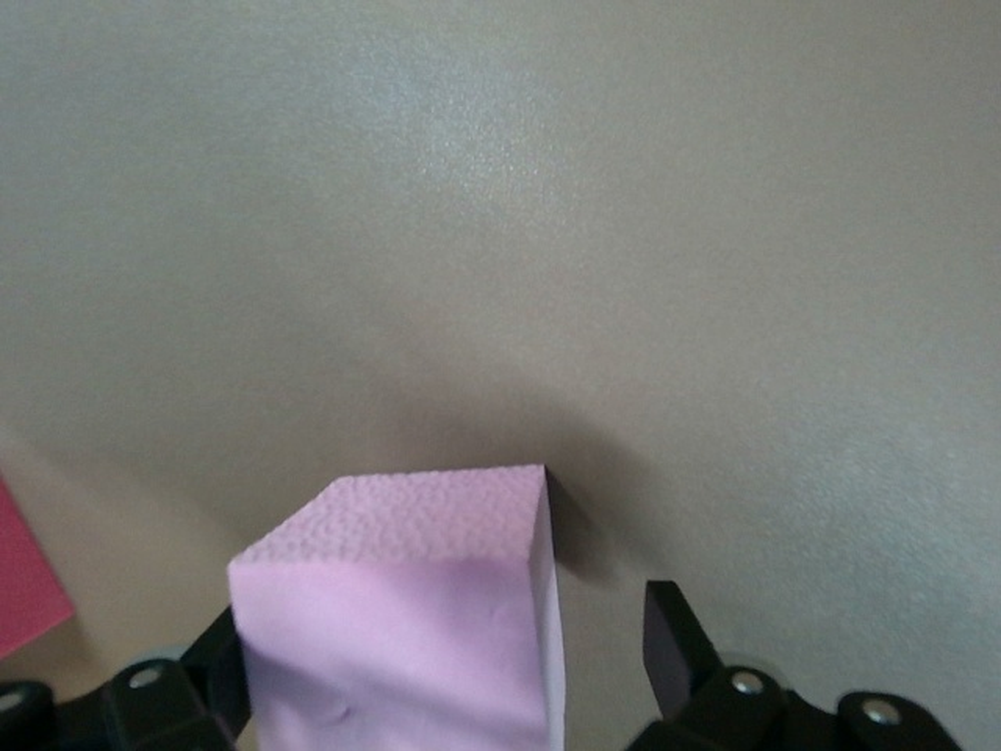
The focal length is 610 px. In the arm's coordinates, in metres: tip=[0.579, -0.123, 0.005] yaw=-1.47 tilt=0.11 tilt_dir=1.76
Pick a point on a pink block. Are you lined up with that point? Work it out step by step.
Pink block: pixel (398, 609)
Going straight down, the gripper lands at: (467, 611)
Offset right in the image ~ -0.005 m
Offset up in the image ~ 0.025 m
Image right, in the arm's axes = (cos(yaw), sin(yaw)) = (cos(-1.47), sin(-1.47)) = (0.101, -0.995)
Image up, in the arm's axes = (-sin(yaw), cos(yaw)) = (0.995, 0.101)
Move = offset right * image right + offset up * image up = -0.005 * (0.101, -0.995) + 0.025 * (0.995, 0.101) = (0.024, 0.008) m
New position = tip + move = (0.579, -0.123) + (0.024, 0.008) = (0.603, -0.115) m
Distance to move = sqrt(0.024**2 + 0.008**2) = 0.025 m
Lined up (within 0.02 m)? 0.025 >= 0.02, so no
